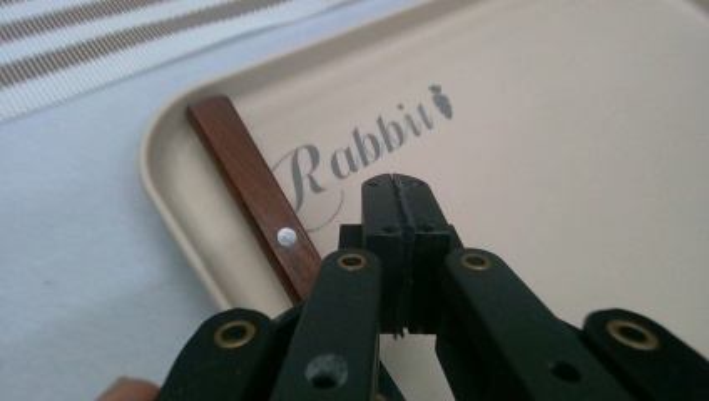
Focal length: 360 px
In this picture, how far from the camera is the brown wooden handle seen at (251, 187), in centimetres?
11.7 centimetres

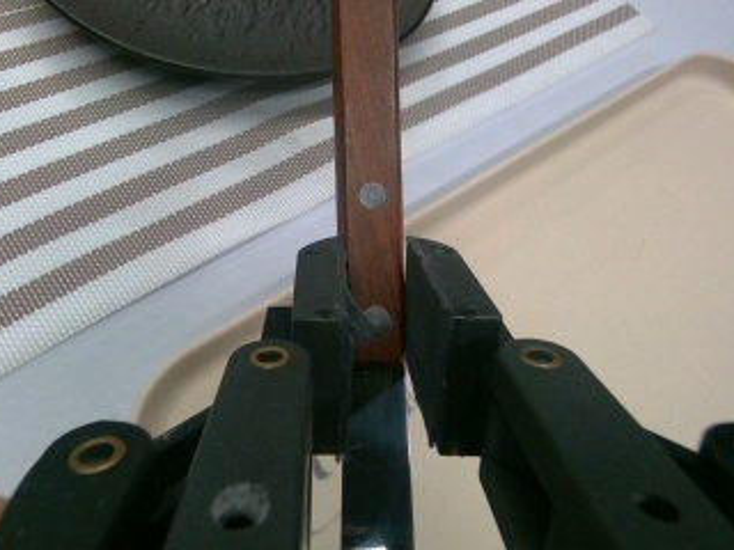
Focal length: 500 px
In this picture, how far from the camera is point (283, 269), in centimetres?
18.8 centimetres

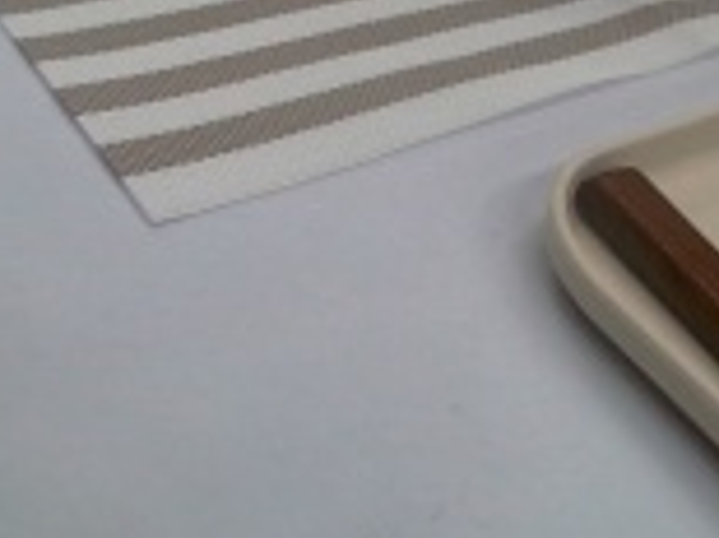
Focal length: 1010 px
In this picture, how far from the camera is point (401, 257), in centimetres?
22.1 centimetres

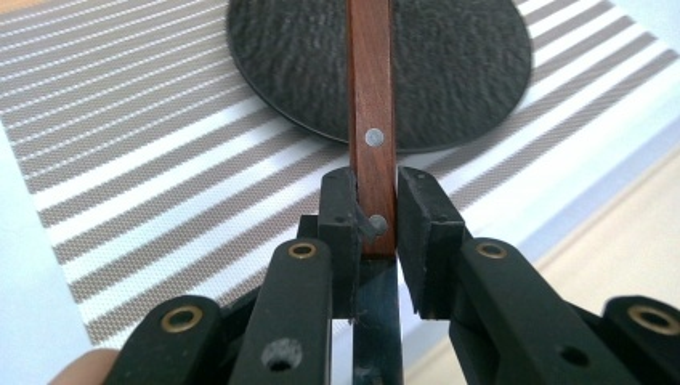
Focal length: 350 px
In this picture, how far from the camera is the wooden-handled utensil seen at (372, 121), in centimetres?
9.9 centimetres

